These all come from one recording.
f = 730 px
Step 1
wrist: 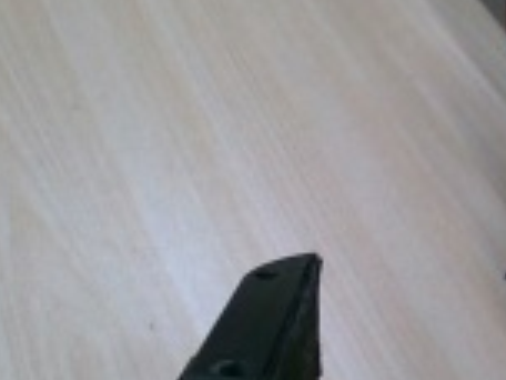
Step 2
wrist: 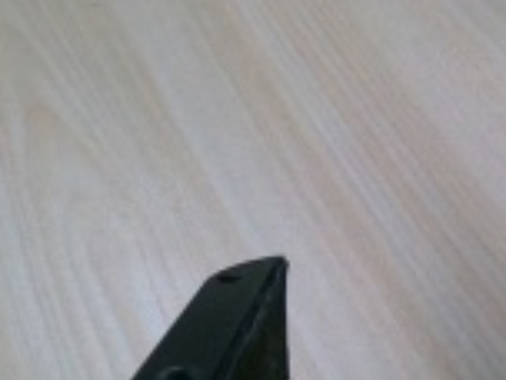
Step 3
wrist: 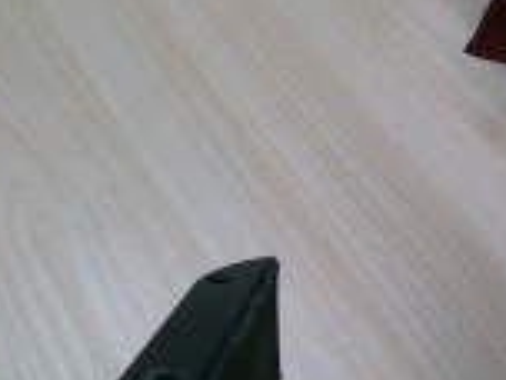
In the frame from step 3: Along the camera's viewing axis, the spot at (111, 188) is 21.9 cm out.
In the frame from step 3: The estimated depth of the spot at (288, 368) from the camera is 17.6 cm.
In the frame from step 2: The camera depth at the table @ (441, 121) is 18.4 cm.
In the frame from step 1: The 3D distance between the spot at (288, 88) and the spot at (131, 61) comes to 5.8 cm.
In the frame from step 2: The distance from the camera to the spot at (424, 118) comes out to 18.7 cm.
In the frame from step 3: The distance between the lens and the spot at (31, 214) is 22.7 cm.
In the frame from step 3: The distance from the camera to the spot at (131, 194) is 21.5 cm.
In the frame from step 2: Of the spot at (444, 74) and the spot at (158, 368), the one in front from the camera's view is the spot at (158, 368).
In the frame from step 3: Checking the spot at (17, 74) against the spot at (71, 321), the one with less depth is the spot at (71, 321).
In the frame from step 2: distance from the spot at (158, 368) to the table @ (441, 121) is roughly 12.9 cm
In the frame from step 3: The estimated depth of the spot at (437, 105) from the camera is 18.8 cm.
